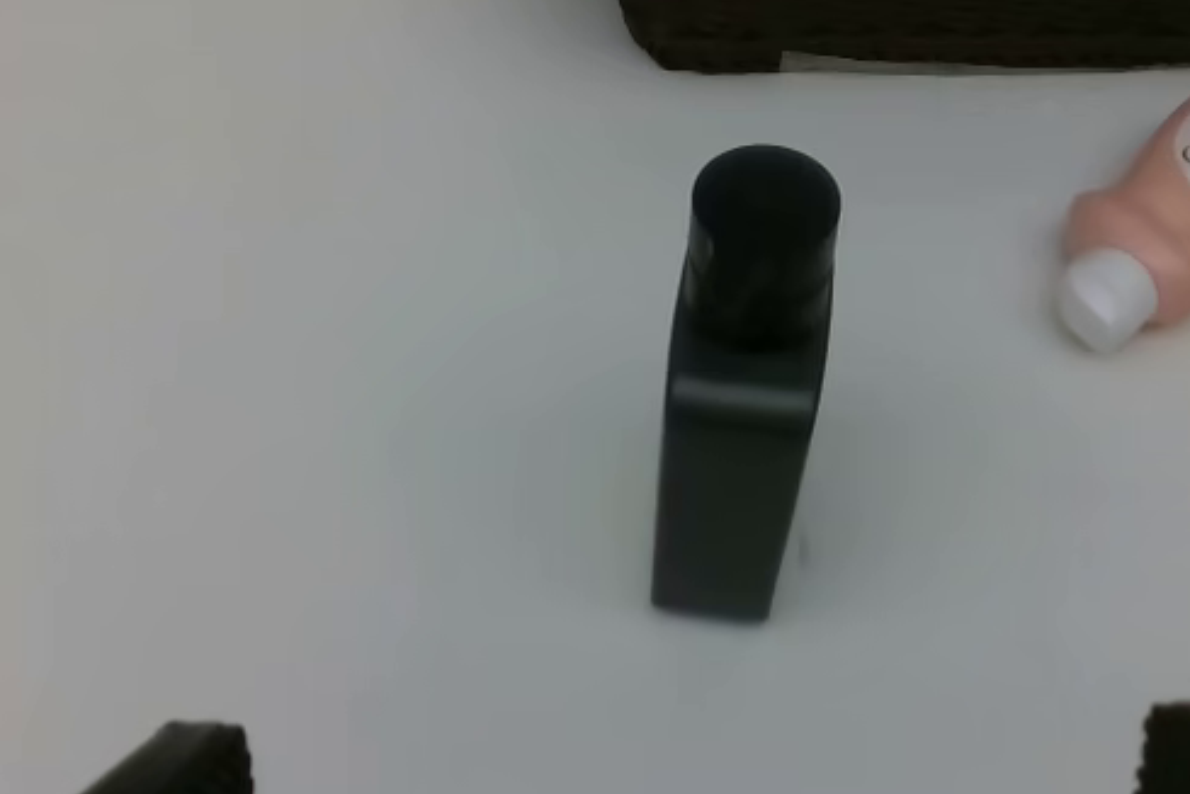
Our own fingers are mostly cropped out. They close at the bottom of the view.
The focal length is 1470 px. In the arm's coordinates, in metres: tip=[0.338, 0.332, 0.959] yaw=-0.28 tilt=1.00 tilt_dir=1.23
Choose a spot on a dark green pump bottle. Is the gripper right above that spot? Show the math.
Dark green pump bottle: pixel (741, 440)
Going straight down, the gripper lands: below the picture
Offset right in the picture: about 0.029 m
Offset up in the picture: about 0.129 m
Picture right, in the arm's axes = (cos(yaw), sin(yaw)) = (cos(-0.28), sin(-0.28)) = (0.961, -0.276)
Picture up, in the arm's axes = (-sin(yaw), cos(yaw)) = (0.276, 0.961)
Move = offset right * picture right + offset up * picture up = 0.029 * (0.961, -0.276) + 0.129 * (0.276, 0.961) = (0.063, 0.116) m
Goal = tip + move = (0.338, 0.332) + (0.063, 0.116) = (0.401, 0.448) m
Length of the move = sqrt(0.063^2 + 0.116^2) = 0.132 m
Lined up (within 0.02 m)? 0.132 >= 0.02, so no
